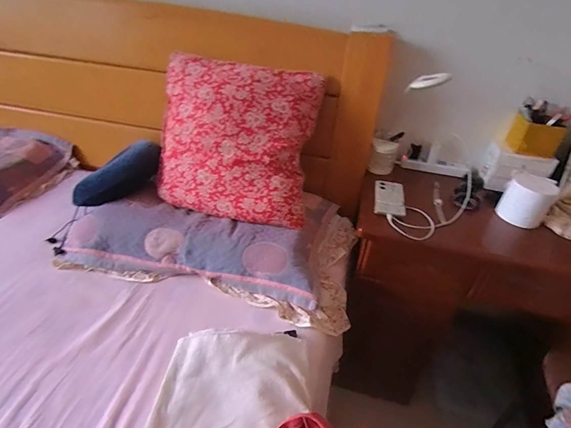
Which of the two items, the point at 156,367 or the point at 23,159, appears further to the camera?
the point at 23,159

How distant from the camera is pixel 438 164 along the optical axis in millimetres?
1106

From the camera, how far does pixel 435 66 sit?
3.291 ft

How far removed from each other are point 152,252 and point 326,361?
55.2cm

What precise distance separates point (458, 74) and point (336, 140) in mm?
406

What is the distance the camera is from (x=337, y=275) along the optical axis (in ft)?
3.12

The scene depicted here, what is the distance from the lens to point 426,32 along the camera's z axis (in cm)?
101.6

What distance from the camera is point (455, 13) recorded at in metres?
1.00

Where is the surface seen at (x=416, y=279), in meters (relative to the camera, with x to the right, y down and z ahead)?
(0.409, 0.204, 1.082)

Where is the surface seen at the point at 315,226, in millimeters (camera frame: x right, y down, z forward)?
(89, 39, 1042)

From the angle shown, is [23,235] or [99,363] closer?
[99,363]

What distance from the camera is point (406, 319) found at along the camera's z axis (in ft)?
3.70

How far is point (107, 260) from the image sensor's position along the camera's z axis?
94.7 cm

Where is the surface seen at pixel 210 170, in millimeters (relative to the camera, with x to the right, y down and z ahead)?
(-203, -119, 948)

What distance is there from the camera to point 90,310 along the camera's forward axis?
0.84m

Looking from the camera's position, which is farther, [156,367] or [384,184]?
[384,184]

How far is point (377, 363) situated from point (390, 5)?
1104mm

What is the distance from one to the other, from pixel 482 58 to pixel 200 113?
2.757 feet

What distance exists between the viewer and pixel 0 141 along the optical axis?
1303 millimetres

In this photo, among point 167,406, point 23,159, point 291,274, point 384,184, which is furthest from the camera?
point 23,159

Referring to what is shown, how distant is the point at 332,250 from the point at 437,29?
0.72 metres

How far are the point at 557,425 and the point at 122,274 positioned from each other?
1109 millimetres

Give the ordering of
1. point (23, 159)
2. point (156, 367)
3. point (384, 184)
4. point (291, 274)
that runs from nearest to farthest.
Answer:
point (156, 367) < point (291, 274) < point (384, 184) < point (23, 159)
